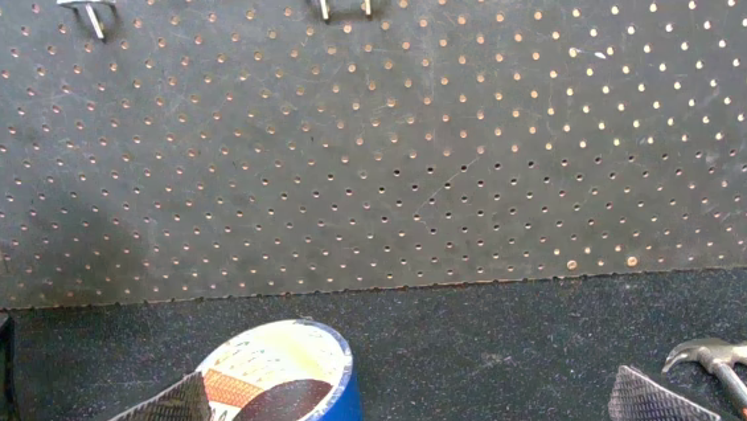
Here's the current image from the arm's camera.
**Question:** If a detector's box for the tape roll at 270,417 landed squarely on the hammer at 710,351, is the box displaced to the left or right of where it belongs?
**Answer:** right

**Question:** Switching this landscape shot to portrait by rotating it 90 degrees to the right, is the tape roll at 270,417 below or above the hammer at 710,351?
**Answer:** above

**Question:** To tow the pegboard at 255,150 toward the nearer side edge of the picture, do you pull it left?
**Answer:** yes

